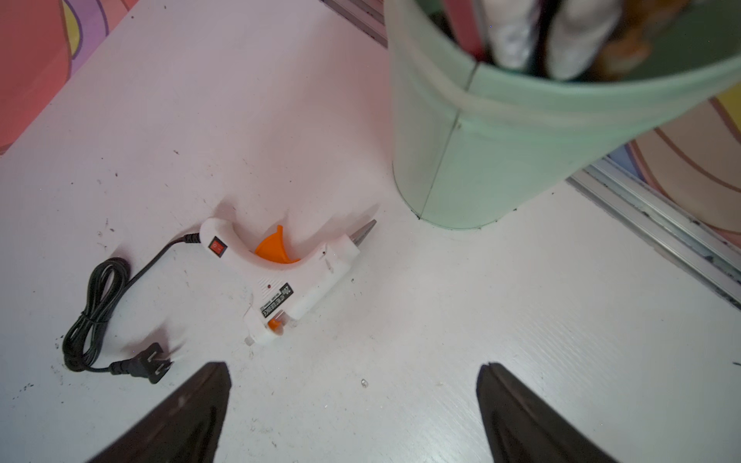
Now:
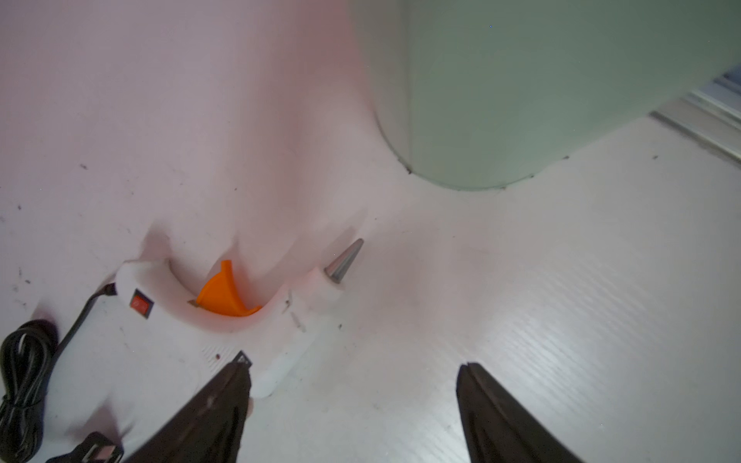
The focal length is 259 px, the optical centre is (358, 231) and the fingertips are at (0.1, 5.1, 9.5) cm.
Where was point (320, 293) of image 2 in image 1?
[346, 248]
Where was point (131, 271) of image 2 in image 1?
[213, 223]
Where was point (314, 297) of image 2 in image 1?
[341, 251]
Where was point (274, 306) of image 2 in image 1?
[314, 255]
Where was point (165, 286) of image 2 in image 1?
[233, 238]
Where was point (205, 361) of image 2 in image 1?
[259, 289]
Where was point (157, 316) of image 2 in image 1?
[228, 255]
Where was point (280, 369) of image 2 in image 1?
[312, 299]
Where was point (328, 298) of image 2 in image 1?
[350, 253]
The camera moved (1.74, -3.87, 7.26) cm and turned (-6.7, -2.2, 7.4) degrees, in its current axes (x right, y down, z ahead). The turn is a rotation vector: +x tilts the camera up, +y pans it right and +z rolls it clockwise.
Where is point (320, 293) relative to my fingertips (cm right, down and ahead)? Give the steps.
In image 1: (346, 248)
Lens distortion: small
With the camera's turn undone = (346, 248) rotated by (6.7, 2.2, -7.4) degrees = (356, 219)
Shift in y = 219 - 293 = -74 px
Pixels from centre = 219 - 231 = -12 px
Depth = (focal length * move down - pixels from centre * move ahead) / shift = (259 * (-3.87) - (-12) * 7.26) / (-74) = (-1002.33 - (-87.12)) / (-74) = -915.21 / (-74) = 12.4 cm
Right of the camera: about -1.8 cm
Down from the camera: about 2.7 cm
From the fingertips = (right, down, depth) - fingertips = (-1.8, 2.7, 12.4) - (0.1, 5.1, 9.5) = (-1.9, -2.4, 2.9) cm
Would the fingertips close on that exact spot? no
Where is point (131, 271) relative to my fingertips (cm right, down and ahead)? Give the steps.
In image 1: (213, 223)
Lens distortion: small
With the camera's turn undone = (213, 223) rotated by (6.7, 2.2, -7.4) degrees = (223, 211)
Shift in x = 223 - 131 = 92 px
Pixels from centre = 223 - 358 = -135 px
Depth = (focal length * move right - pixels from centre * move ahead) / shift = (259 * 1.74 - (-135) * 7.26) / 92 = (450.66 - (-980.1)) / 92 = 1430.76 / 92 = 15.6 cm
Right of the camera: about -13.6 cm
Down from the camera: about 2.2 cm
From the fingertips = (right, down, depth) - fingertips = (-13.6, 2.2, 15.6) - (0.1, 5.1, 9.5) = (-13.7, -2.9, 6.1) cm
Would the fingertips close on that exact spot? no
